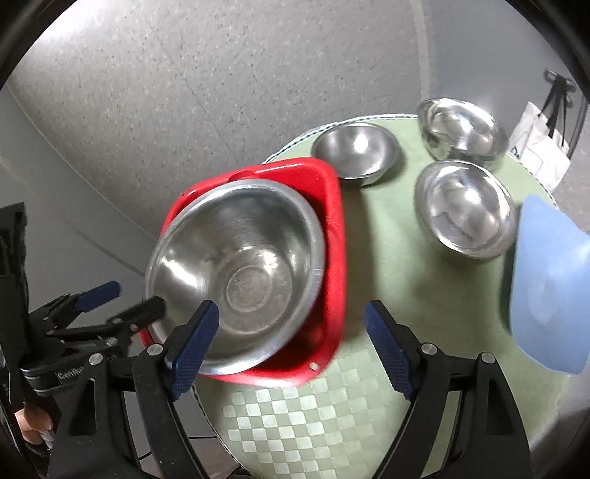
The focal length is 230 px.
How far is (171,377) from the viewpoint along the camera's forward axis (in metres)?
0.064

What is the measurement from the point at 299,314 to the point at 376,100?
50.73 inches

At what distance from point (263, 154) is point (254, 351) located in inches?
43.95

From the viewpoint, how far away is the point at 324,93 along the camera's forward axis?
91.8 centimetres

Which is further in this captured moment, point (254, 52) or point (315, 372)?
point (254, 52)

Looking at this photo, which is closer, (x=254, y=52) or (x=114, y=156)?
(x=254, y=52)

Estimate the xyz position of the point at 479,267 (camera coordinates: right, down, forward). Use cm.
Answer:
(23.0, 2.9, 20.4)

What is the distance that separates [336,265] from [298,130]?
1071 mm

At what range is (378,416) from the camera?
177mm

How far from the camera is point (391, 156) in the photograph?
0.264 metres

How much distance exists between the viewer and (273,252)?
270 mm

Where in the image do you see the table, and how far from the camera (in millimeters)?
(391, 295), 229 millimeters

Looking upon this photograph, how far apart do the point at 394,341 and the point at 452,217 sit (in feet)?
0.616

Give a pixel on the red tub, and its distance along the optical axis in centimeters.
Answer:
(332, 236), 18.5 centimeters

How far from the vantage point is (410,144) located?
313mm

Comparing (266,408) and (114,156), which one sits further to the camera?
(114,156)

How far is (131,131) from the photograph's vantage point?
74.5cm

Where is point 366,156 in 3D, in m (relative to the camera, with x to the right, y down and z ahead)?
(0.114, -0.129, 0.305)

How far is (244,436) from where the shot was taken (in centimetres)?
19.8
